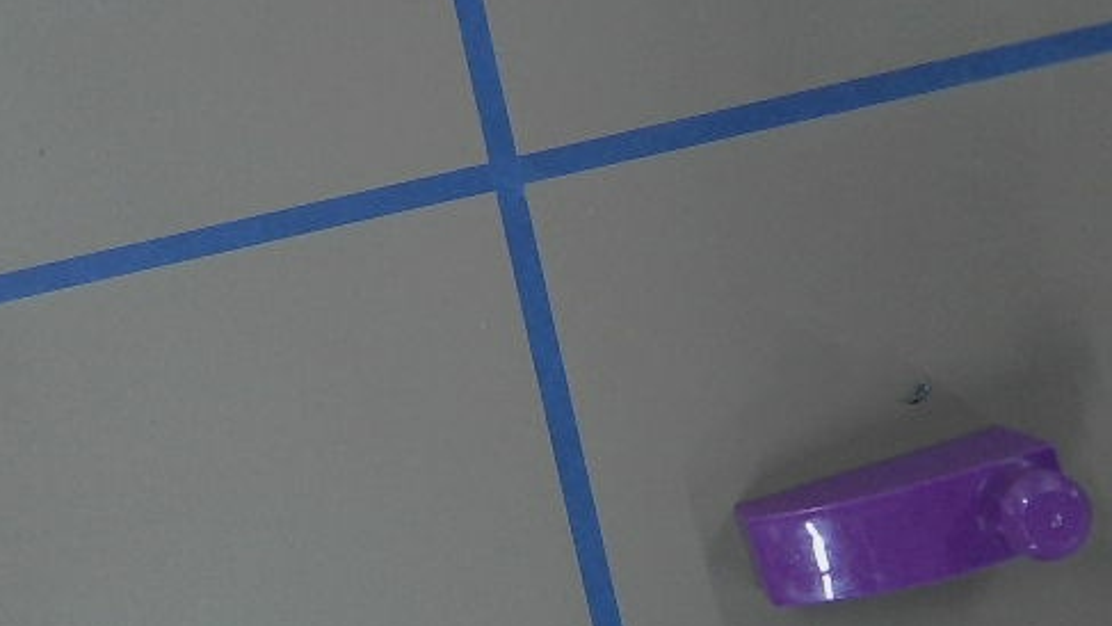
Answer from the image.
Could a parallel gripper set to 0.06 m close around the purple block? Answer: yes
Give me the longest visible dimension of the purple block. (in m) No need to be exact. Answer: 0.10
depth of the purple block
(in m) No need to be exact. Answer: 0.34
